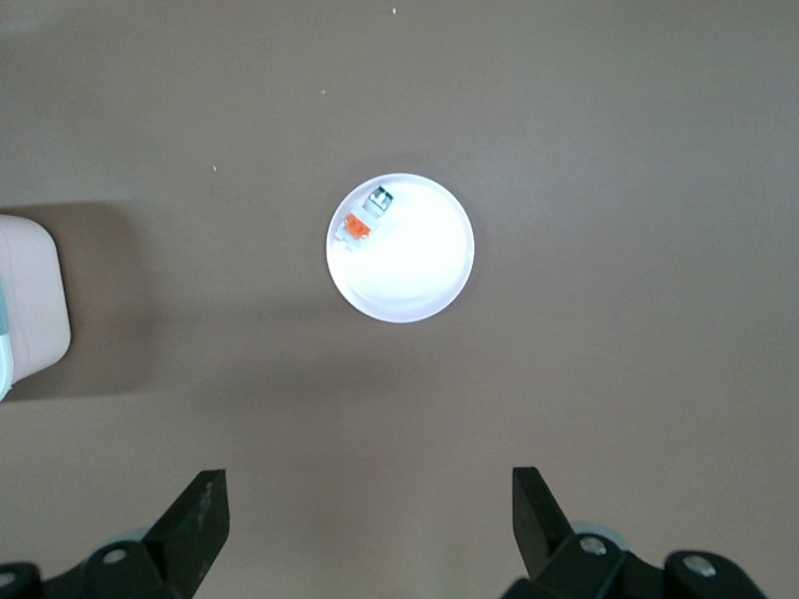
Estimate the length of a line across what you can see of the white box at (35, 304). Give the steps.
True size ≈ 18.3 cm
Endpoints: (35, 224), (35, 371)
Size in pixels = 371 − 224 = 147 px
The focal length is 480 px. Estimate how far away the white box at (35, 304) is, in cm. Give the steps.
Distance from the camera = focal length × true size ÷ size in pixels = 480 × 18.3 ÷ 147 = 59.8 cm
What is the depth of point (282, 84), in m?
0.60
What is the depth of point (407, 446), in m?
0.66
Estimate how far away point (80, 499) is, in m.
0.68
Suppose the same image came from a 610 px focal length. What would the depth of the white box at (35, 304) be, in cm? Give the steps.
Distance from the camera = focal length × true size ÷ size in pixels = 610 × 18.3 ÷ 147 = 75.9 cm
